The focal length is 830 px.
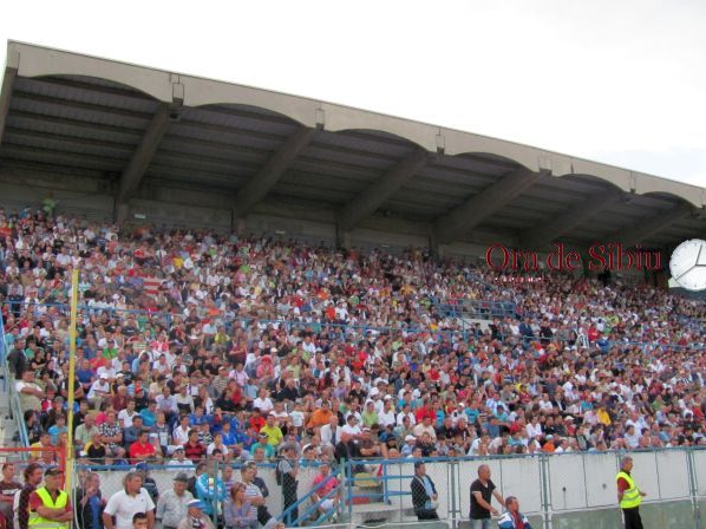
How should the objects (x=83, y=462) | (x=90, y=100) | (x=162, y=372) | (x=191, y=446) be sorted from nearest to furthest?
(x=83, y=462)
(x=191, y=446)
(x=162, y=372)
(x=90, y=100)

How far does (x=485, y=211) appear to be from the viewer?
29469 mm

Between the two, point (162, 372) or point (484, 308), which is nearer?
point (162, 372)

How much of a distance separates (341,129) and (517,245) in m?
13.4

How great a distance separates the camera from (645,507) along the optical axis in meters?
14.9

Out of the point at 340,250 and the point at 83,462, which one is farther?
the point at 340,250

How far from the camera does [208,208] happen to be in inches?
1074

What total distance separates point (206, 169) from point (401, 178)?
6192 millimetres

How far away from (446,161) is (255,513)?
1788 centimetres

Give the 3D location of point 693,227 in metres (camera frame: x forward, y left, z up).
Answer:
(36.45, -14.86, 1.62)

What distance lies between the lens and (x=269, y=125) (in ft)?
77.8

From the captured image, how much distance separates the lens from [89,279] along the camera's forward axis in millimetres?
20325

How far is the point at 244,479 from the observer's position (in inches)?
441

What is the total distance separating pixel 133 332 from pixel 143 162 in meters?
7.44

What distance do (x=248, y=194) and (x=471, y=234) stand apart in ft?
33.8

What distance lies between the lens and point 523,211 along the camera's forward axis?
106ft

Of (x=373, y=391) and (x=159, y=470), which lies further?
(x=373, y=391)

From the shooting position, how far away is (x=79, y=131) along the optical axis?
75.7 ft

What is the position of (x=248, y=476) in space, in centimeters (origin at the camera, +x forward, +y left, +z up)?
(1118, 140, -284)

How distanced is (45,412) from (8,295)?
590cm

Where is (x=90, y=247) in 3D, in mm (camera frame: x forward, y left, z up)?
(22247, 7007, 457)

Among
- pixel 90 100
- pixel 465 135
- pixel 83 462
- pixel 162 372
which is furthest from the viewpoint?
pixel 465 135

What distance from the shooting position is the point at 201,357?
17410mm
